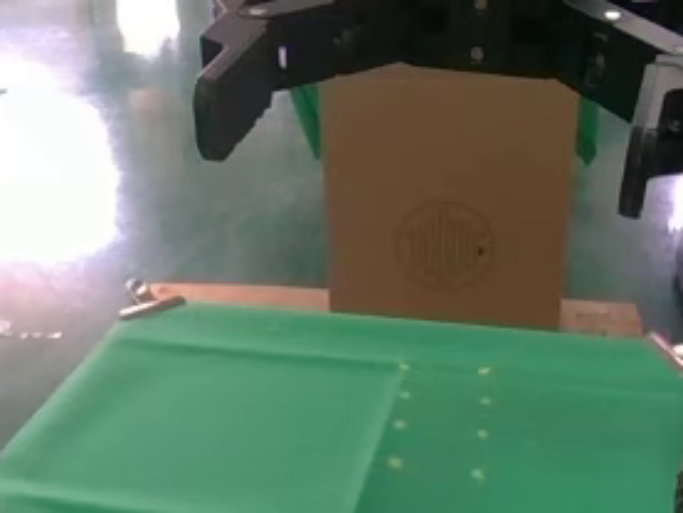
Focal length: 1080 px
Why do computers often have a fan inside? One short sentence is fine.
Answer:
A fan moves air through the computer to keep its parts from overheating.
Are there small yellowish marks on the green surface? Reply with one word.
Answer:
Yes
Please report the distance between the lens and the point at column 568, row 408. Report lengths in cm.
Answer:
91.8 cm.
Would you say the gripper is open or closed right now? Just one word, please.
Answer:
Open
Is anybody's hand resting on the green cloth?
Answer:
No, there isn't one.
